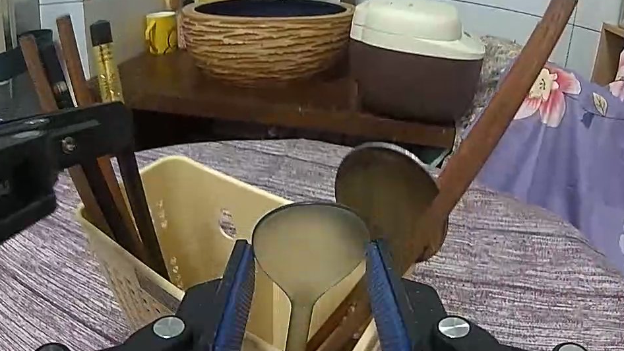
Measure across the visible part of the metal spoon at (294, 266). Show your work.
Physical size ≈ 3.0 cm
Opposite edges: (252, 241), (331, 288)
Size in the image = √((331 - 252)² + (288 - 241)²) = 92 px
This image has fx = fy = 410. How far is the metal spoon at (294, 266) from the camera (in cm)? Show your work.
Depth = focal length · physical size / size in the image = 410 · 3.0 / 92 = 13.4 cm
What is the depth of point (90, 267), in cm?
33.1
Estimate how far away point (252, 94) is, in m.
0.751
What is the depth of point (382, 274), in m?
0.102
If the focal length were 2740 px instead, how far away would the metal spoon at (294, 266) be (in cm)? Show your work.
Depth = focal length · physical size / size in the image = 2740 · 3.0 / 92 = 89.3 cm
